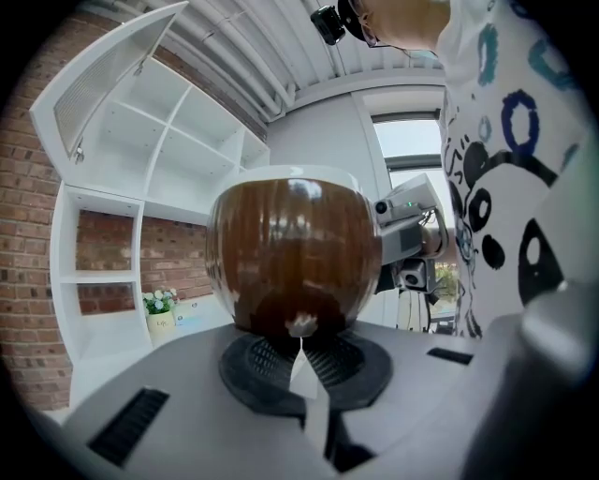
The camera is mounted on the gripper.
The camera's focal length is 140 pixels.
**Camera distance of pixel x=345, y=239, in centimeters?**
6.6 cm

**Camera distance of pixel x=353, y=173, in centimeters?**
106.7 cm

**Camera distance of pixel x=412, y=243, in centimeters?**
11.2 cm

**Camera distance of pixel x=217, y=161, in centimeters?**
65.5 cm

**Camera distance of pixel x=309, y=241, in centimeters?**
6.2 cm

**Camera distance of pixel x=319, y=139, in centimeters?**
120.2 cm

